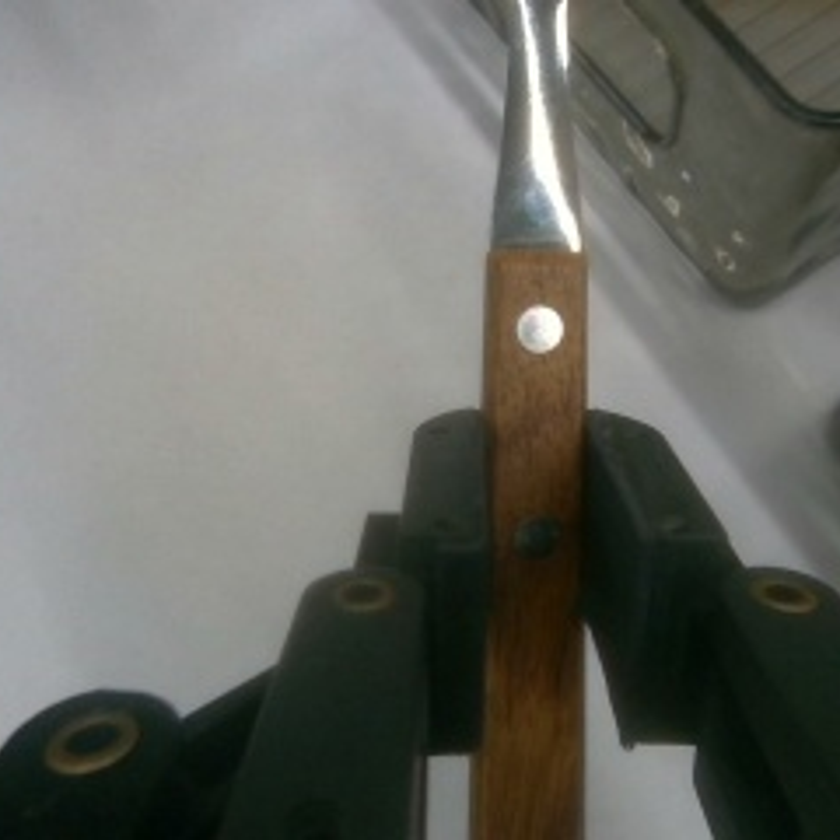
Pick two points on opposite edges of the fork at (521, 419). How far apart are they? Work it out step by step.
True size: about 1.1 cm
Endpoints: (487, 419), (582, 420)
Apparent size = sqrt((582 - 487)^2 + (420 - 419)^2) = 95 px
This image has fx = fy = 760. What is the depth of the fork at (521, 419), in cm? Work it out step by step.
Distance = focal length * true size / apparent size = 760 * 1.1 / 95 = 8.8 cm
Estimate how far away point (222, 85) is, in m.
0.241
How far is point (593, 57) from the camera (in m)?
0.183
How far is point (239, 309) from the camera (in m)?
0.217
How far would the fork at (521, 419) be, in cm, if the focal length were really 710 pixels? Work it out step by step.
Distance = focal length * true size / apparent size = 710 * 1.1 / 95 = 8.2 cm
